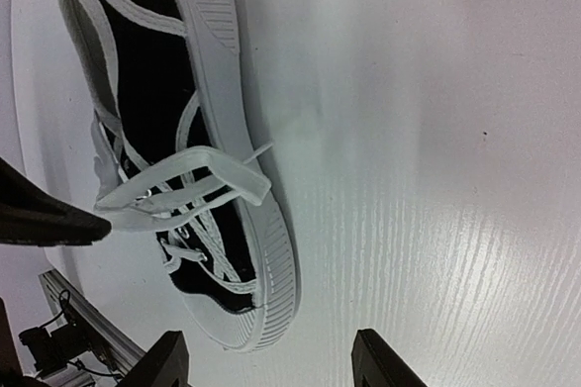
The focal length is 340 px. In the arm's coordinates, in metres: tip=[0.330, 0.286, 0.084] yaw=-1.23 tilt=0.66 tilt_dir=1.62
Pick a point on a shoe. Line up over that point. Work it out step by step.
Shoe: pixel (160, 114)
Spot straight below the gripper: (376, 237)
Error right in the image ≈ -0.082 m
Error up in the image ≈ 0.063 m
Image right, in the arm's axes = (cos(yaw), sin(yaw)) = (cos(-1.23), sin(-1.23)) = (0.334, -0.942)
Image up, in the arm's axes = (-sin(yaw), cos(yaw)) = (0.942, 0.334)
Move = error right × image right + error up × image up = -0.082 × (0.334, -0.942) + 0.063 × (0.942, 0.334) = (0.032, 0.098) m
Goal = tip + move = (0.330, 0.286) + (0.032, 0.098) = (0.362, 0.384) m
Distance to move = √(0.032² + 0.098²) = 0.103 m
Lined up to begin with (within 0.02 m)? 0.103 ≥ 0.02, so no
